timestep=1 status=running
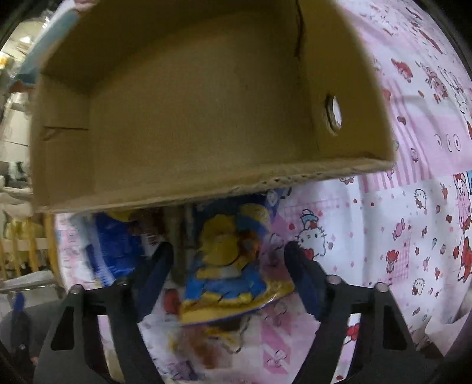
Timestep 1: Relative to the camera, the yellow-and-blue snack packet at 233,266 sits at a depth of 3.9 inches.
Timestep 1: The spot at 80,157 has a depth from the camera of 7.0 inches.
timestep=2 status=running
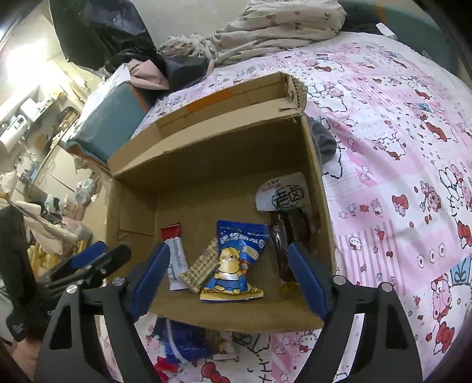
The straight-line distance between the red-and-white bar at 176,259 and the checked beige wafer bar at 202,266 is 1.9 inches.
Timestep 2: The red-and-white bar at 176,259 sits 10.3 inches from the camera.
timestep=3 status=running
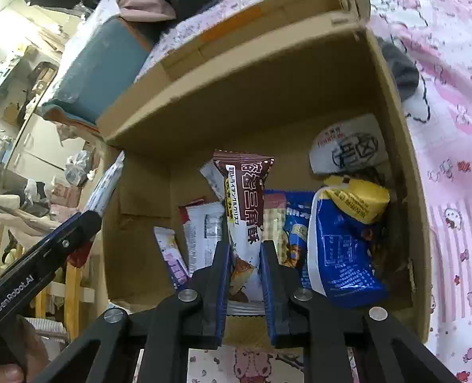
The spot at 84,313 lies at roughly 48.8 inches from the camera.
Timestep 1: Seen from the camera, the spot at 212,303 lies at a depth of 3.8 inches.
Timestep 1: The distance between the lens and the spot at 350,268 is 4.4 inches.
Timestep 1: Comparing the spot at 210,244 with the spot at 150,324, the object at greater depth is the spot at 150,324.
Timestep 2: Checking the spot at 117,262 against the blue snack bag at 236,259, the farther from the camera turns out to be the blue snack bag at 236,259.
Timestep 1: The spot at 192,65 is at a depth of 5.5 inches.
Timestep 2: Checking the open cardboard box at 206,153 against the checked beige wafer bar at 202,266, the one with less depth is the open cardboard box.
